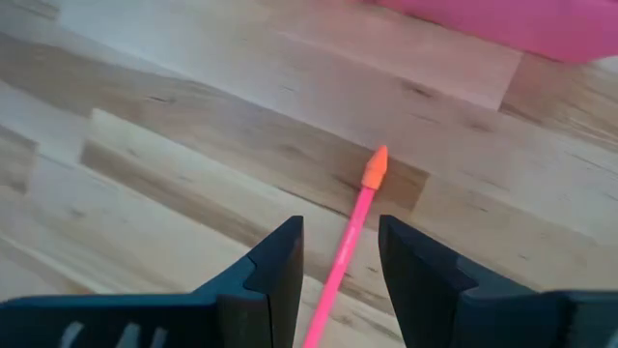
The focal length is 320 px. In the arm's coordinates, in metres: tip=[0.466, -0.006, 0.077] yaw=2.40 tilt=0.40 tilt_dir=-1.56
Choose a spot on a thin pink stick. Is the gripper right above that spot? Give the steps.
Thin pink stick: at (350, 232)
Where the gripper would land: (370, 198)
Offset right in the picture: about -0.012 m
Offset up in the picture: about -0.021 m
Picture right, in the arm's axes = (cos(yaw), sin(yaw)) = (cos(2.40), sin(2.40)) = (-0.737, 0.675)
Picture up, in the arm's axes = (-sin(yaw), cos(yaw)) = (-0.675, -0.737)
Move = offset right * picture right + offset up * picture up = -0.012 * (-0.737, 0.675) + (-0.021) * (-0.675, -0.737) = (0.023, 0.007) m
New position = tip + move = (0.466, -0.006) + (0.023, 0.007) = (0.489, 0.001) m
Length of the move = sqrt(0.023^2 + 0.007^2) = 0.024 m
Lined up (within 0.02 m)? 0.024 >= 0.02, so no
